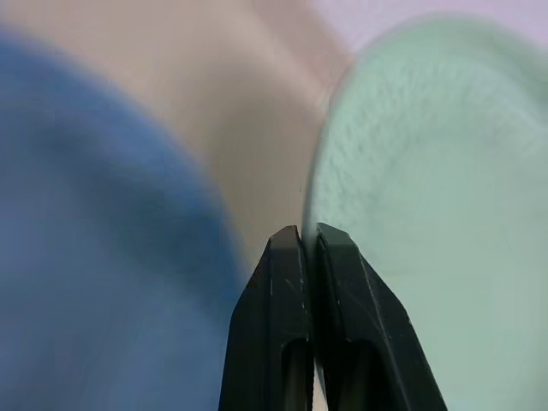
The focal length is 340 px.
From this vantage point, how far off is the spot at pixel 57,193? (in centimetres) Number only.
12.3
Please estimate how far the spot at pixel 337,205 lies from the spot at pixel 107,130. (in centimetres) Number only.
10.0
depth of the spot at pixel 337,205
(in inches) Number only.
4.6
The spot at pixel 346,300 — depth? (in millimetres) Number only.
67
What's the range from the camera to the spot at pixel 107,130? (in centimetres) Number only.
14.1
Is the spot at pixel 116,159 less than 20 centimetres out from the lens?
Yes
